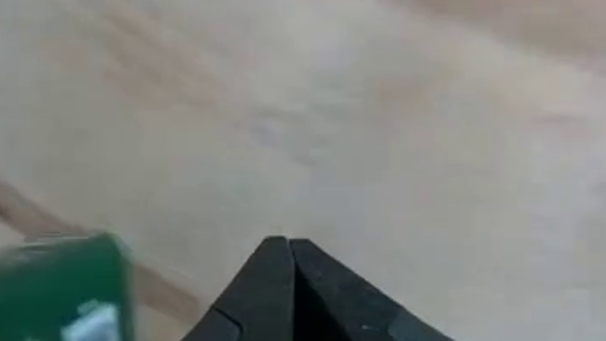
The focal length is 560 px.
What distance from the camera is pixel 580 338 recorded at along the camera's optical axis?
0.391 ft

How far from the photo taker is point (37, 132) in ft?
0.455

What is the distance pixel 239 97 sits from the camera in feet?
0.421

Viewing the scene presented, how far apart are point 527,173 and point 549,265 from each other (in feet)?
0.063

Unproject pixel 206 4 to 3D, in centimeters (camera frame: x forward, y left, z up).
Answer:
(12.8, 2.2, 3.9)

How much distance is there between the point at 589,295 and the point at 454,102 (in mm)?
46

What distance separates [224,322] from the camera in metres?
0.069

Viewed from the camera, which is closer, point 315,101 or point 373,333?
point 373,333

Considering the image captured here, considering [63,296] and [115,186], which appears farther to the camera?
[115,186]

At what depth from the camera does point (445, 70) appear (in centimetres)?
12.0

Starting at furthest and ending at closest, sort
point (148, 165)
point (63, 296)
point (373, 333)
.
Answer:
point (148, 165) → point (63, 296) → point (373, 333)

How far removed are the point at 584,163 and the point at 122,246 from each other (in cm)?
10.4

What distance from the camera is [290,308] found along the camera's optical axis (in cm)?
7.5

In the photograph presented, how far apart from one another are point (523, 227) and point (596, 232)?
1.3 cm

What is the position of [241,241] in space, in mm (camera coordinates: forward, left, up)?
(131, 15, -17)

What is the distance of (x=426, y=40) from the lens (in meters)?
0.120

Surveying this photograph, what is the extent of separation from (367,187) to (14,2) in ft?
0.331

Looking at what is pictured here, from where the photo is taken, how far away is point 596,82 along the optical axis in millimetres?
115

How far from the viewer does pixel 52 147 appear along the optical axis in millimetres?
138

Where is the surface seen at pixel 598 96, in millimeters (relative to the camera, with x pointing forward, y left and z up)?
(115, -57, 14)

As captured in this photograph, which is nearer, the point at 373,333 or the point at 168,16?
the point at 373,333

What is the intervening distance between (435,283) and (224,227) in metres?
0.048

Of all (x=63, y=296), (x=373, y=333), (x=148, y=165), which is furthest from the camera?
(x=148, y=165)
